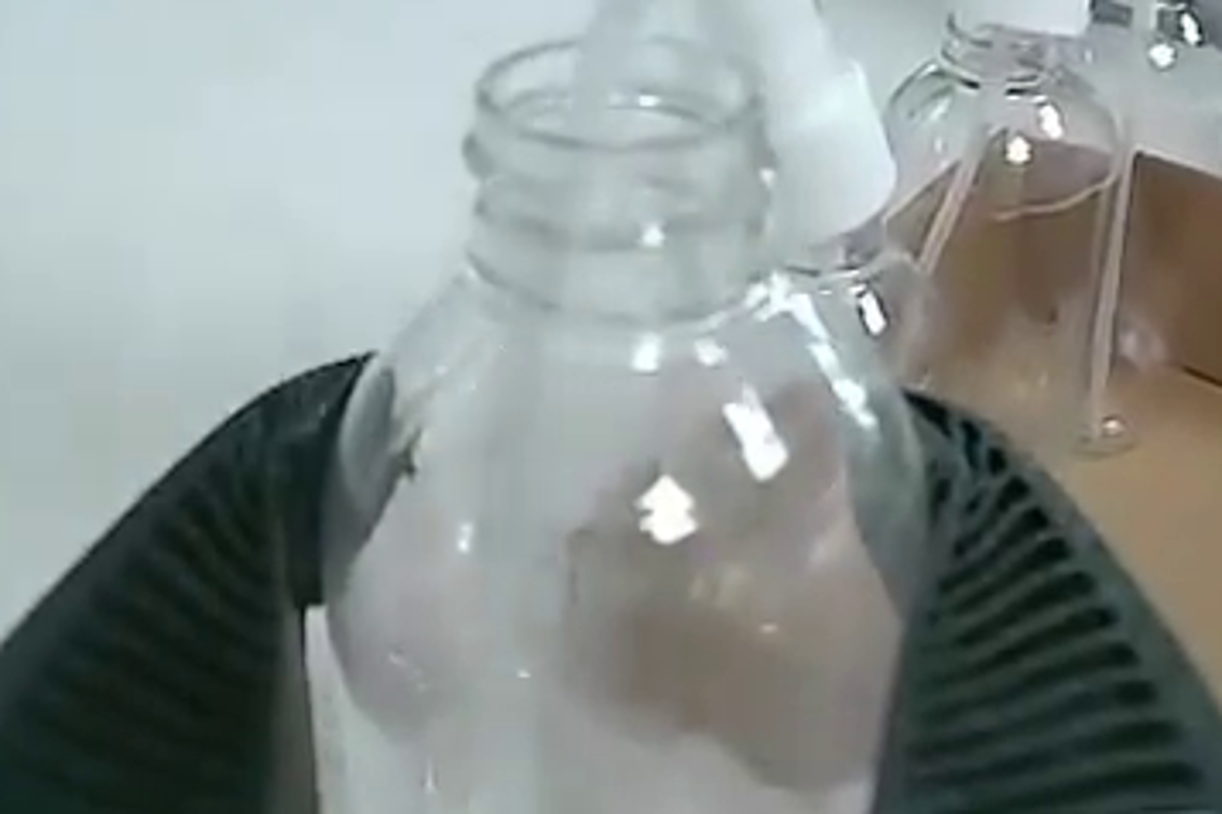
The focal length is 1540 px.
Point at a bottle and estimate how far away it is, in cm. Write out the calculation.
Pixel: (624, 507)
Edge pixels: (326, 521), (922, 521)
Span in pixels = 922 - 326 = 596 px
Physical span ≈ 4.4 cm
Depth = focal length · physical span / span in pixels = 1540 · 4.4 / 596 = 11.4 cm
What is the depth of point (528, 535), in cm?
10.9
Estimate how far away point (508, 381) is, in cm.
10.9
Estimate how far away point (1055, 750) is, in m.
0.085
